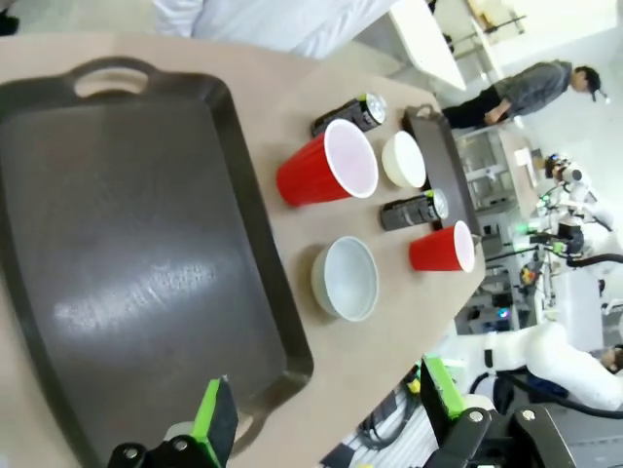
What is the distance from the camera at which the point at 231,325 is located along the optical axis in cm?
36.6

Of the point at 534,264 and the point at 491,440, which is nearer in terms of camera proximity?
the point at 491,440

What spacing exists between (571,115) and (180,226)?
5387mm

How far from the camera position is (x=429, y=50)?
4.032 feet

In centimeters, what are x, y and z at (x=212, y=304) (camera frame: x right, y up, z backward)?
(-10.3, -6.8, -35.6)

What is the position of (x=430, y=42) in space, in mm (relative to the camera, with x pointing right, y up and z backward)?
(507, 835, -1281)

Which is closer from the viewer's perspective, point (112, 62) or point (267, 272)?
point (112, 62)

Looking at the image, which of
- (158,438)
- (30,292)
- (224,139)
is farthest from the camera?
(224,139)

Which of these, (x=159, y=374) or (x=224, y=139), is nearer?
(x=159, y=374)

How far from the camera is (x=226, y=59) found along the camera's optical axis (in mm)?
429

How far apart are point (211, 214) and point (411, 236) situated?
45.1 centimetres

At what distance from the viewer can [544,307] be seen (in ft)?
7.879

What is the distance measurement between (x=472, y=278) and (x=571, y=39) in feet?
14.337

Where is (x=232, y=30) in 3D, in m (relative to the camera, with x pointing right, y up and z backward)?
(-0.134, 0.353, -0.517)

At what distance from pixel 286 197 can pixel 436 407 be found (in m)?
0.377

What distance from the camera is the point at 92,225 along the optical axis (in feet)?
0.913

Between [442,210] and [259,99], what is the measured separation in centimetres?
33.8

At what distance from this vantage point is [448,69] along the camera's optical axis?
4.425ft

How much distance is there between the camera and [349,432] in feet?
1.528

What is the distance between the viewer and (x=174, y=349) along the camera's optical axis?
0.314 m

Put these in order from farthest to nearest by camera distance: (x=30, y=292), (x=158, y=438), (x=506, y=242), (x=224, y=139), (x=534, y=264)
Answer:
(x=534, y=264) > (x=506, y=242) > (x=224, y=139) > (x=158, y=438) > (x=30, y=292)

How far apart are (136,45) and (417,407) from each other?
996mm

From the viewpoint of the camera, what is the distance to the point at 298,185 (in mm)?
431
